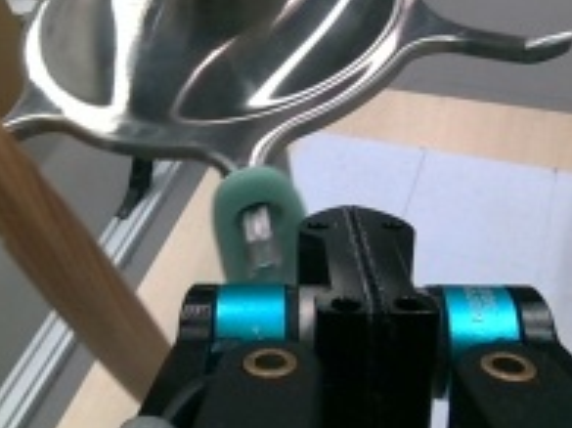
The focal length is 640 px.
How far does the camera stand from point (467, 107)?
0.693 meters

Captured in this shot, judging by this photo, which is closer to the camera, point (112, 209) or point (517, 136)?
point (517, 136)

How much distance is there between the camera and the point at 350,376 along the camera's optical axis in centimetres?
8.9

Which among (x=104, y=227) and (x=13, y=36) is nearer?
(x=104, y=227)

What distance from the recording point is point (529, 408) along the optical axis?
65 mm

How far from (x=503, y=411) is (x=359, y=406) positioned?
29 mm

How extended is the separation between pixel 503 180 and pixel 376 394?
1.799ft

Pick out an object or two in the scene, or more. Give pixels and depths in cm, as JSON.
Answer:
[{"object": "wooden handle", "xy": [33, 244], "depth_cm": 14.0}]

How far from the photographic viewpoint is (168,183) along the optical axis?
1504 millimetres

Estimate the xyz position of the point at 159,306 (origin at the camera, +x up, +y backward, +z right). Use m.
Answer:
(-0.083, -0.568, -0.113)

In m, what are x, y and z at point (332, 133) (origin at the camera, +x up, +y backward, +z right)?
(0.086, -0.689, 0.051)

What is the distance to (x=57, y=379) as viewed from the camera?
4.014 ft

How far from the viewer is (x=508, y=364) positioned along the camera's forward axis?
0.243ft

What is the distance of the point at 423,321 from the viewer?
86 mm

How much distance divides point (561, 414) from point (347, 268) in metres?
0.042

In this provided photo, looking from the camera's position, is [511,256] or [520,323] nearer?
[520,323]

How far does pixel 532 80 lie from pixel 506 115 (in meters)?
1.045

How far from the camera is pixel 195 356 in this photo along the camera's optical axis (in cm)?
8.5
